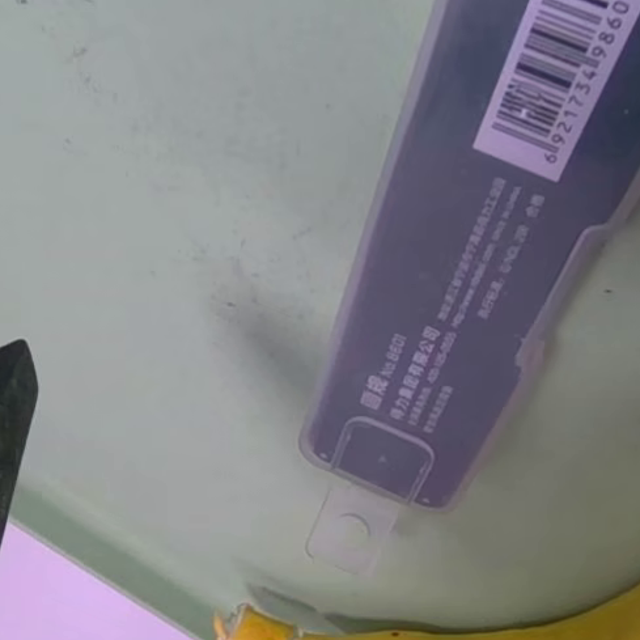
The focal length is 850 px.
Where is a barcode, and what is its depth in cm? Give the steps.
Pixel: (575, 54)
Edges: (525, 13), (617, 57)
Apparent size = √((617 - 525)² + (57 - 13)²) = 102 px
Actual size ≈ 1.3 cm
Distance = focal length × actual size / apparent size = 850 × 1.3 / 102 = 10.8 cm
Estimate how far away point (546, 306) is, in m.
0.132
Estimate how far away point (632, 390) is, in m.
0.154
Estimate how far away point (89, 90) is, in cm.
15.7
